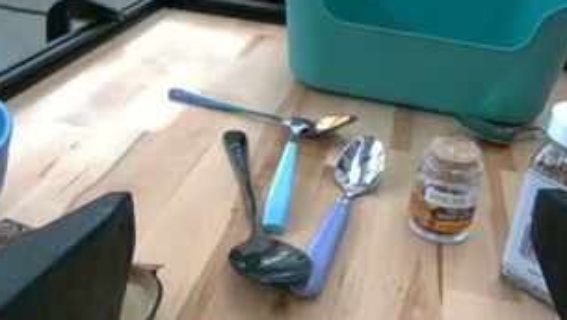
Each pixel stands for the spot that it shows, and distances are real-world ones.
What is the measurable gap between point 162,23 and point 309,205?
1.332 feet

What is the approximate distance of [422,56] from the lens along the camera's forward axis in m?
0.492

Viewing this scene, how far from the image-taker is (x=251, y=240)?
33.6 centimetres

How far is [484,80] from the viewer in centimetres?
49.3

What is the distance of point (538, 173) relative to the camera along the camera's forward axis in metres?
0.313

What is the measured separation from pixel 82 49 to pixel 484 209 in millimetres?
420

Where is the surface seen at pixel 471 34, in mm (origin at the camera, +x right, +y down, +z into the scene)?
(206, -138, 651)

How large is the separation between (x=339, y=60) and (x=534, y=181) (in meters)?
0.234

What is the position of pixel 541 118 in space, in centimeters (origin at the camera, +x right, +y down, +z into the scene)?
(23.8, -3.9, 55.4)

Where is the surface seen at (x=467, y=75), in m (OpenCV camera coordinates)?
(0.152, -0.070, 0.493)

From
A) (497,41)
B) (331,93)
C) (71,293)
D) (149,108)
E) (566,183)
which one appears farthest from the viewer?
(497,41)

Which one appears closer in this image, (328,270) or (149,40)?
(328,270)

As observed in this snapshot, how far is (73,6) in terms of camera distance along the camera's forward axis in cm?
65.4

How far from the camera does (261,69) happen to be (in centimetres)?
60.8

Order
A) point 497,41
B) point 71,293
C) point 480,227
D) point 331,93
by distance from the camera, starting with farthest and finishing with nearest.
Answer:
point 497,41, point 331,93, point 480,227, point 71,293

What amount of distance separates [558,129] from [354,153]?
0.550 ft

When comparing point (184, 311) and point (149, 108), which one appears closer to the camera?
point (184, 311)

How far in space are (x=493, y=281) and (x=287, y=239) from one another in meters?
0.121

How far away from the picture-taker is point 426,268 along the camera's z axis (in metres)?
0.356

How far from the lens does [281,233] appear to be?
1.232 feet

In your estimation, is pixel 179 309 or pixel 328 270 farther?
pixel 328 270

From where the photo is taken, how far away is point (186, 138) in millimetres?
471

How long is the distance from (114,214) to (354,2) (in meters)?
0.611
